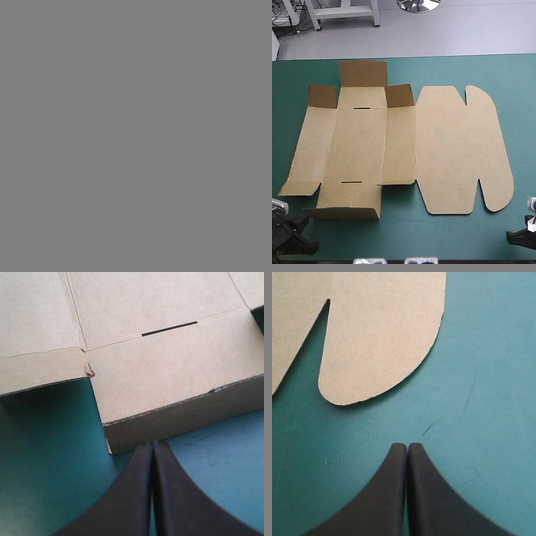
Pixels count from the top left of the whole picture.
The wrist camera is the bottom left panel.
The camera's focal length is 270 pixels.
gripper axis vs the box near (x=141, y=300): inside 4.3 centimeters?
Nope.
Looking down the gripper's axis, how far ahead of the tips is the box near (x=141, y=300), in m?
Approximately 0.21 meters.
